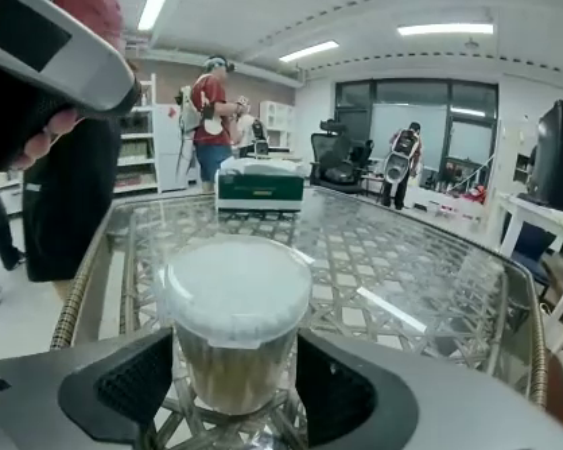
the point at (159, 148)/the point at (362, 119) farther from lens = the point at (362, 119)
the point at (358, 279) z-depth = 0.24 meters
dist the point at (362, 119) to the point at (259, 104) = 2.45 meters
